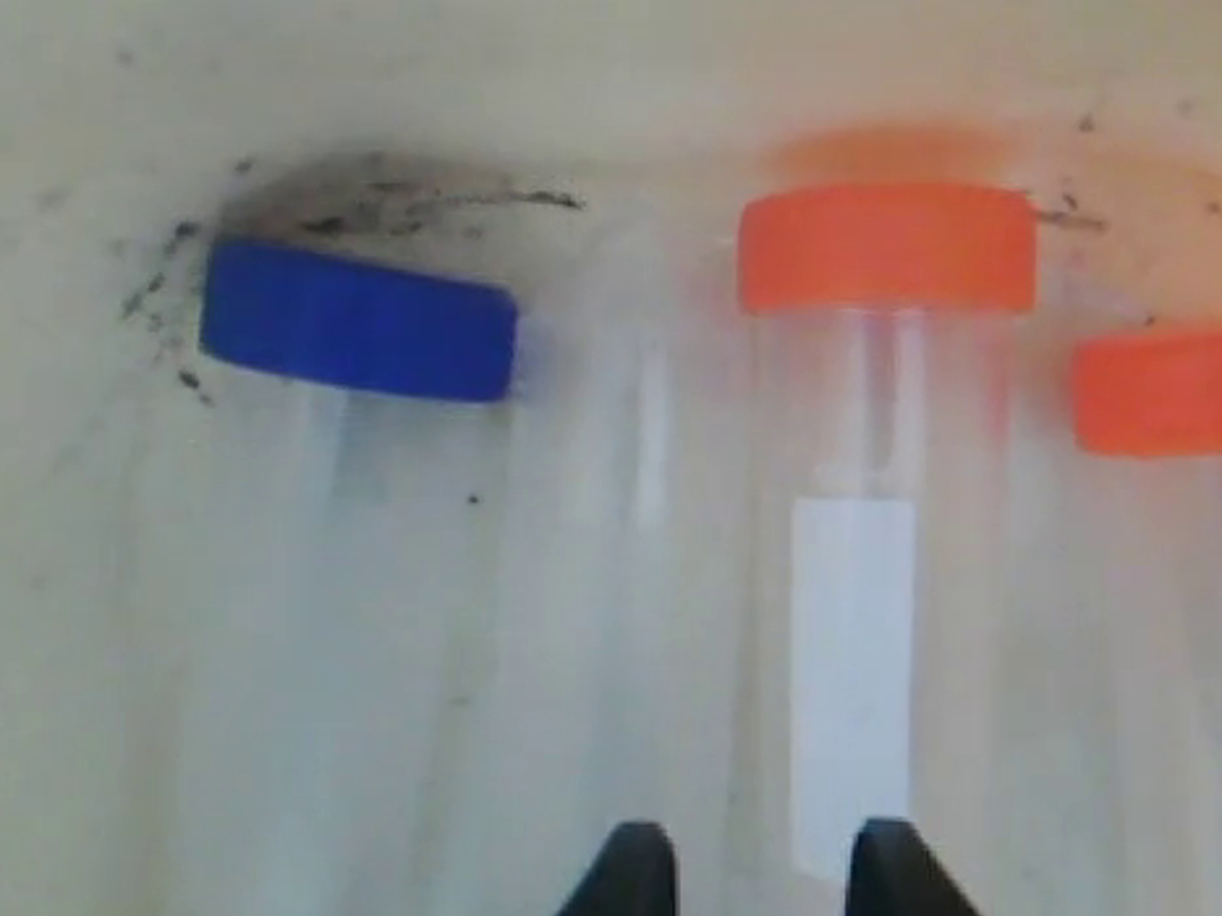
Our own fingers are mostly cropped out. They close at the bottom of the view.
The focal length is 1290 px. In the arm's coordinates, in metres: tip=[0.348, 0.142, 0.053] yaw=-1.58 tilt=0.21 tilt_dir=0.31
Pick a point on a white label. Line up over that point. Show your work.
White label: pixel (854, 629)
Where the gripper would land: (785, 753)
Gap right in the image ≈ 0.009 m
Gap up in the image ≈ 0.017 m
Image right, in the arm's axes = (cos(yaw), sin(yaw)) = (cos(-1.58), sin(-1.58)) = (-0.009, -1.000)
Image up, in the arm's axes = (-sin(yaw), cos(yaw)) = (1.000, -0.009)
Move = gap right × image right + gap up × image up = 0.009 × (-0.009, -1.000) + 0.017 × (1.000, -0.009) = (0.017, -0.009) m
New position = tip + move = (0.348, 0.142) + (0.017, -0.009) = (0.365, 0.133) m
Length of the move = √(0.017² + (-0.009)²) = 0.019 m
Lined up before moving (within 0.02 m)? 0.019 < 0.02, so yes
